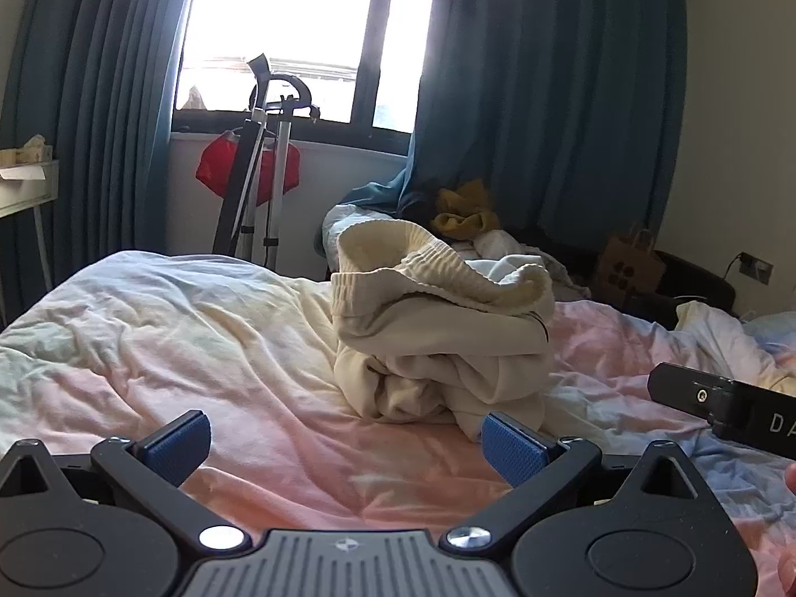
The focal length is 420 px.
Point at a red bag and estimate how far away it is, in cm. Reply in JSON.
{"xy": [215, 163], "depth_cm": 138.9}
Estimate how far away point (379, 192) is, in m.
1.460
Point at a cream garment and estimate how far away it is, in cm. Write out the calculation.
Location: (442, 337)
Edges: (424, 421), (454, 251)
Span in the image = √((454 - 424)² + (421 - 251)²) = 173 px
Real span ≈ 16.2 cm
Depth = focal length × real span / span in the image = 420 × 16.2 / 173 = 39.3 cm
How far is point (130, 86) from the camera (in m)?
1.351
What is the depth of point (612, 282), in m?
1.585
